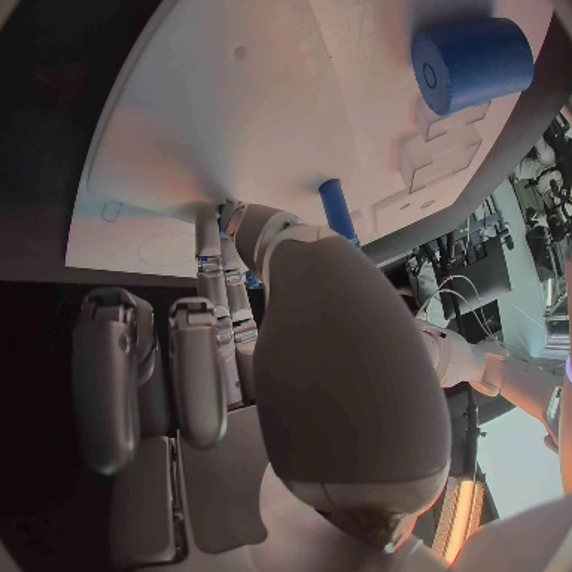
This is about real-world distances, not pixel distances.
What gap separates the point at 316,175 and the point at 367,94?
6.2cm

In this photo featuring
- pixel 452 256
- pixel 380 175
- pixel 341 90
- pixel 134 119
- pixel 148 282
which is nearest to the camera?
pixel 134 119

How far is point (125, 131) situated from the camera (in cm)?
6.2

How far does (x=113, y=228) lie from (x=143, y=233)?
0.96 inches

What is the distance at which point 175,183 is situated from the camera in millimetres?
103

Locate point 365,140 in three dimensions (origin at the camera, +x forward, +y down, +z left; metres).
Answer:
(0.117, -0.079, -0.055)

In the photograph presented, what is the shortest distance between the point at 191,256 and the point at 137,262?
0.186ft

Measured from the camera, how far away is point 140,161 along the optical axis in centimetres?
7.9

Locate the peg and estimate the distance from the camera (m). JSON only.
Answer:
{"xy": [332, 206], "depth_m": 0.127}

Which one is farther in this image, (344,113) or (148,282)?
(148,282)

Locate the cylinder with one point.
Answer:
[471, 63]

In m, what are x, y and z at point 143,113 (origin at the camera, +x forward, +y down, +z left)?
(0.060, -0.059, 0.060)

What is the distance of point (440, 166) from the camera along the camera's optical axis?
12.8 centimetres

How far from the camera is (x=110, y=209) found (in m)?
0.10

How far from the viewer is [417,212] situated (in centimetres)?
25.9

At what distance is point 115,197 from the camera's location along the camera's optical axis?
0.09 metres

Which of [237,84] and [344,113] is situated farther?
[344,113]

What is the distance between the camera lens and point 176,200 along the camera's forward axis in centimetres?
11.6
